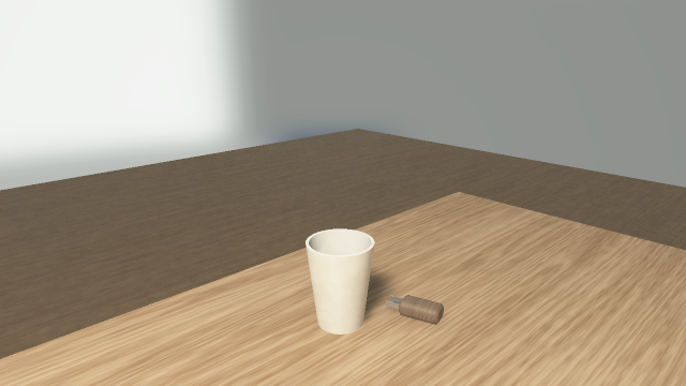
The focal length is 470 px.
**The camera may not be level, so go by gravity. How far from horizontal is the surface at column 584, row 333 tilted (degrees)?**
0

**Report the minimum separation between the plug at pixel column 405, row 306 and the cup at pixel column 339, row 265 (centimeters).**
3

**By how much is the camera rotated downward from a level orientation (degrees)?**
18

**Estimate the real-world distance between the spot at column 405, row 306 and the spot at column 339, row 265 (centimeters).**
10

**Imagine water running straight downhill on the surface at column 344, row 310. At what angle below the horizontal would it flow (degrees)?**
83

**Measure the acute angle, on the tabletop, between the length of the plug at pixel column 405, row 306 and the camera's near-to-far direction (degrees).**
61

